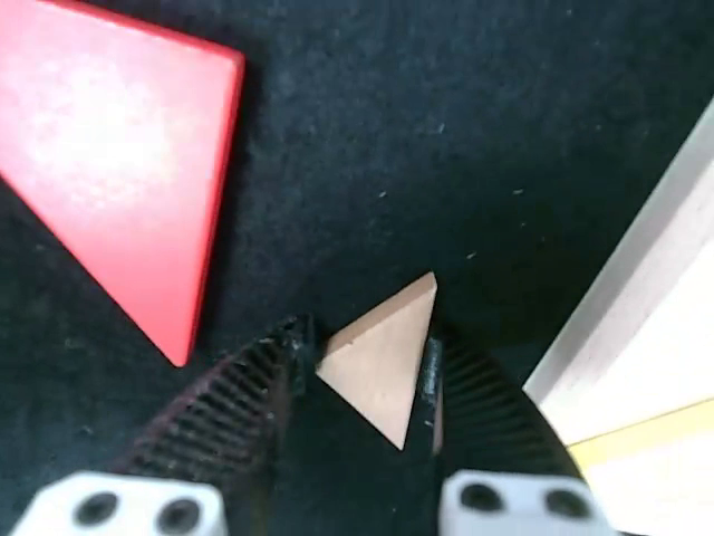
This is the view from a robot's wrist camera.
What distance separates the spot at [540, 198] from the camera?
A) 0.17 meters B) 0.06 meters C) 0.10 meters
C
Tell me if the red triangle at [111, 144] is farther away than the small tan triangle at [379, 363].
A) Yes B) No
B
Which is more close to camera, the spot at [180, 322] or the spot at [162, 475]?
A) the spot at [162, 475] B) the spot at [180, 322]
A
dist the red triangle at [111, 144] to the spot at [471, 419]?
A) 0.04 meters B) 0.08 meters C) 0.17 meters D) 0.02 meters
B
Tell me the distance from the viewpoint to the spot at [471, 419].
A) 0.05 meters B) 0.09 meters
B
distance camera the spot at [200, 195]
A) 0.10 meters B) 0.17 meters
A
